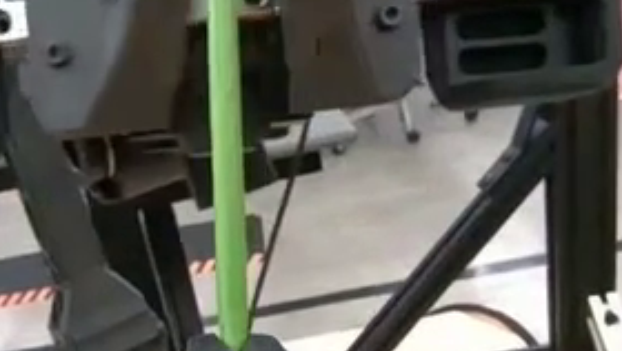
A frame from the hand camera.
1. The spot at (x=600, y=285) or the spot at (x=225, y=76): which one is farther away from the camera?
The spot at (x=600, y=285)
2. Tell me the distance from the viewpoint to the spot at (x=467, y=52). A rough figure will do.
0.19 m
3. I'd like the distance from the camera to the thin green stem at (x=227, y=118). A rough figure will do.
0.12 m
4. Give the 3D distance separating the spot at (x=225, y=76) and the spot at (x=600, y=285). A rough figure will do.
0.50 m
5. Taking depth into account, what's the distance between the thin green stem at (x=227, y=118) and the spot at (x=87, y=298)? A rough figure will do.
0.43 m
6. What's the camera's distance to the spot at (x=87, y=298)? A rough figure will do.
0.51 m
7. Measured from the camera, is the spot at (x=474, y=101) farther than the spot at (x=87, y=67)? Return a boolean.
True
